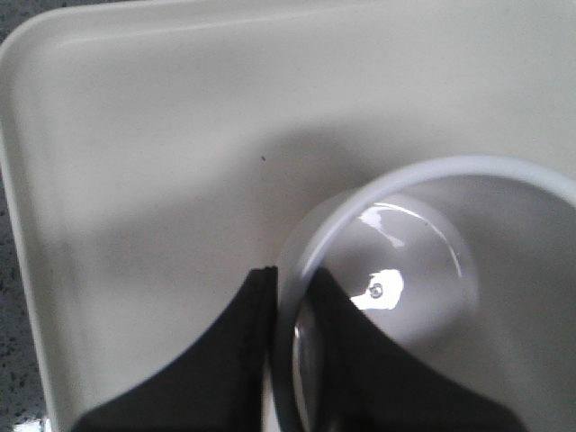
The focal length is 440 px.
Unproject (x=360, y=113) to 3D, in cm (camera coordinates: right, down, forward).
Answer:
(3.4, -3.9, 20.8)

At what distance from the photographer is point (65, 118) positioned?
0.589ft

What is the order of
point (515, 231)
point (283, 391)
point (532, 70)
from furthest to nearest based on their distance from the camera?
point (532, 70) > point (515, 231) > point (283, 391)

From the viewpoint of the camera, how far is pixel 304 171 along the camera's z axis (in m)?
0.199

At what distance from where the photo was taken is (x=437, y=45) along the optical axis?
222 mm

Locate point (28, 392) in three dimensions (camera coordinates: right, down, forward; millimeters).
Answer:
(-98, 74, 168)

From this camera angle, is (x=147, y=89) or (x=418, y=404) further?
(x=147, y=89)

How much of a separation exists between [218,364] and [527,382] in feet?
0.425

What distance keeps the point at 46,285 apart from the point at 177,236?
5.1cm

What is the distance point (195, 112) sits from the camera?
7.53 inches

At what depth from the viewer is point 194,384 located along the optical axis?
0.066 m

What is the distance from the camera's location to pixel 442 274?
184mm

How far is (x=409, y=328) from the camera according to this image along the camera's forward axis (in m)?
0.184

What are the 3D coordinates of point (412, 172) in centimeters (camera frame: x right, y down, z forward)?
(3.1, -0.6, 11.2)

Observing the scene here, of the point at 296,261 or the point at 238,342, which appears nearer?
the point at 238,342

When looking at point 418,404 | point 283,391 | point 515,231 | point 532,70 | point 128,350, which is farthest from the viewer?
point 532,70

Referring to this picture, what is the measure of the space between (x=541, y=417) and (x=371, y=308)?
67mm

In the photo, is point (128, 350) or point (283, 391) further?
point (128, 350)

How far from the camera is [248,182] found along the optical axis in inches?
7.60

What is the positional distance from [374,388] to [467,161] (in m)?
0.069

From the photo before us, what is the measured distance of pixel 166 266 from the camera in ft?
0.596

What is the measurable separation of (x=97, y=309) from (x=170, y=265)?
0.031m

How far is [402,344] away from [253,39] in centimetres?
14.7
